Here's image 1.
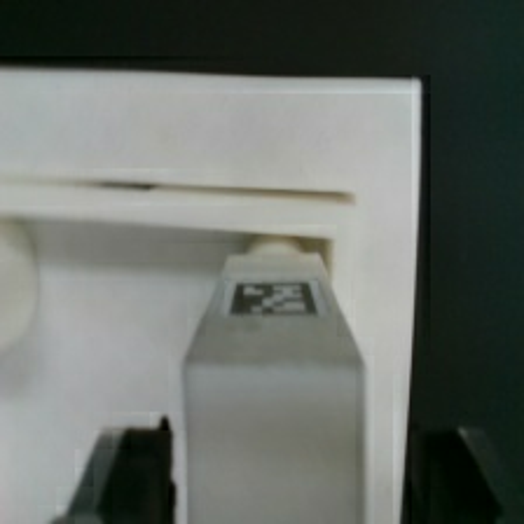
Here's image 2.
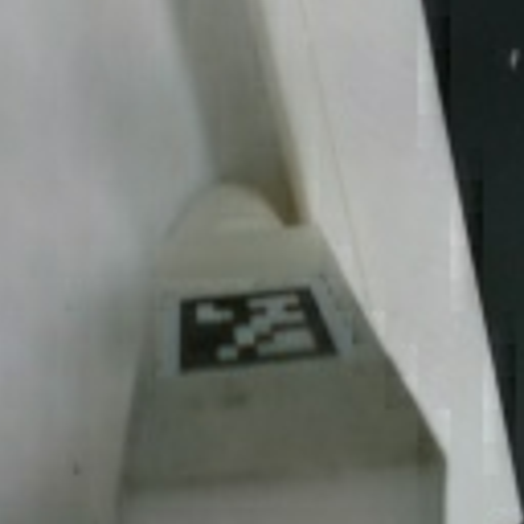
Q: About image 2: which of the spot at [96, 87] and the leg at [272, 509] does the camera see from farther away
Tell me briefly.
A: The spot at [96, 87].
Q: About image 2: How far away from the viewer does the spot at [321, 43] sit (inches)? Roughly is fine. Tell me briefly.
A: I'd say 5 inches.
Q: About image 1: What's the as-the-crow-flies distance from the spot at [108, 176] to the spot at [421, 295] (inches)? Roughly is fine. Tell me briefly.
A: Estimated: 5 inches.
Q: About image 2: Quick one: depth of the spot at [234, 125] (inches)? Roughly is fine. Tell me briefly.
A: Its depth is about 6 inches.
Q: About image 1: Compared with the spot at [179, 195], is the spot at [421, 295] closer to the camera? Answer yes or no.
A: no
